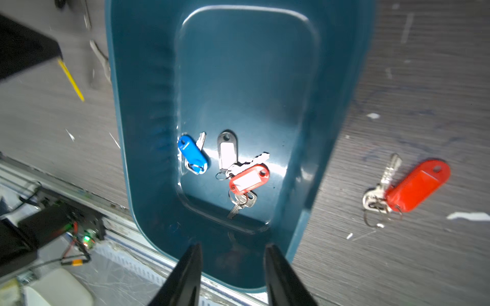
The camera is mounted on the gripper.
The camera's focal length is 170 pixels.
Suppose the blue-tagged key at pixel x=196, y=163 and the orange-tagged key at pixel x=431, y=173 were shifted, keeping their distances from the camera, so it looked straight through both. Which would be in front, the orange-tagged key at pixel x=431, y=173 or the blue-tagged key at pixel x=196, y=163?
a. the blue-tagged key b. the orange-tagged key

b.

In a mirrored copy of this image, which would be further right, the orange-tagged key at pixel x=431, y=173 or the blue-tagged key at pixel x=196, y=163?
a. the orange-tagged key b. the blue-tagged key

b.

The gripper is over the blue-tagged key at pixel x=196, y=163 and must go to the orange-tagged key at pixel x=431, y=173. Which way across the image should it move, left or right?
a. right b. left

a.

